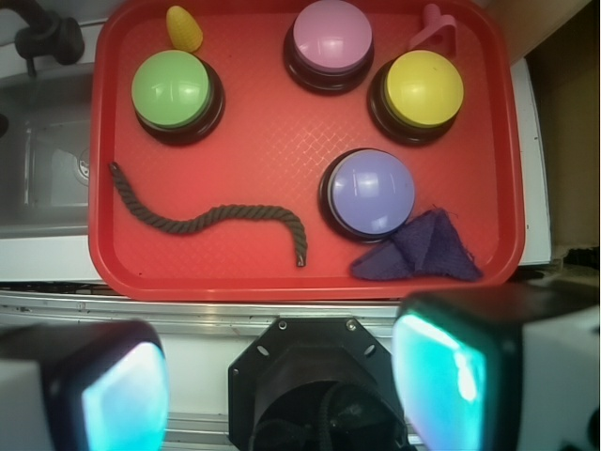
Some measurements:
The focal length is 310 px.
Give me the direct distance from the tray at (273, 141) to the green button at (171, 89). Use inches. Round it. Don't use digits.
four inches

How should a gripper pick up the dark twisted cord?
Pinch it near the middle and lift gently.

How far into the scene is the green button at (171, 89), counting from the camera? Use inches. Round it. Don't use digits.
eleven inches

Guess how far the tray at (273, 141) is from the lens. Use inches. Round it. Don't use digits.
twelve inches

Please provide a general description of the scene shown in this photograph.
A red tray holds four dome-topped buttons in green, pink, yellow and purple, together with a dark twisted rope, a piece of purple cloth, and small yellow and pink objects. The tray rests on a light-coloured surface beside a grey sink with a dark faucet. Parts of a gripper, with glowing blue-green surfaces, are visible in the foreground.

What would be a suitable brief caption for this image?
Assorted colourful objects beside a sink

